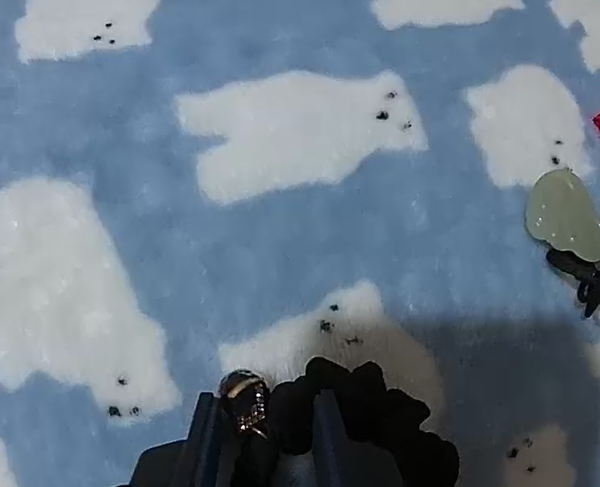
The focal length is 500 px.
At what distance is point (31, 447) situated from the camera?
11.7 centimetres

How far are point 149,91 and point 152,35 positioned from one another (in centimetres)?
2.5

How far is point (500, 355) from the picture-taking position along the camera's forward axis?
0.467 ft

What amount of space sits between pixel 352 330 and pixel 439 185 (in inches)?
2.19

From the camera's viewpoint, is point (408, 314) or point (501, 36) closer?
point (408, 314)

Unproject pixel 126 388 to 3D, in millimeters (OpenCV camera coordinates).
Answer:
(-47, 39, 126)

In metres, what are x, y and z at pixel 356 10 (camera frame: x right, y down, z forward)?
(0.022, -0.088, 0.174)

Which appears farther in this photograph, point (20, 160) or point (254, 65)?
point (254, 65)

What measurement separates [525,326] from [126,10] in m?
0.176

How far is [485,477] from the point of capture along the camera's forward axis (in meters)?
0.131

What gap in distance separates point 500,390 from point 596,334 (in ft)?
0.147

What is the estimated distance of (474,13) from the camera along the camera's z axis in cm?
18.3

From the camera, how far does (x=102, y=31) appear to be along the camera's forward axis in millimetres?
159

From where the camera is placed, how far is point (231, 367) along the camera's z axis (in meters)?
0.132

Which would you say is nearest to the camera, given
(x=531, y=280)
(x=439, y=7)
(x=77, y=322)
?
(x=77, y=322)

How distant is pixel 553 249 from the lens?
15.2 cm

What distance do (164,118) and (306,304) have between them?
73 mm

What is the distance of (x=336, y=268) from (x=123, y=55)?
10.2 centimetres

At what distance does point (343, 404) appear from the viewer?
0.124 metres

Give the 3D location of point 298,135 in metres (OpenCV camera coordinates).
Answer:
(0.000, -0.034, 0.155)

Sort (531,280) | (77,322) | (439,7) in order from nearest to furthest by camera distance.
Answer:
(77,322)
(531,280)
(439,7)

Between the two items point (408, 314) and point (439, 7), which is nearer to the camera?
point (408, 314)

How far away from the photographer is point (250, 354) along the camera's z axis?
13.4 centimetres
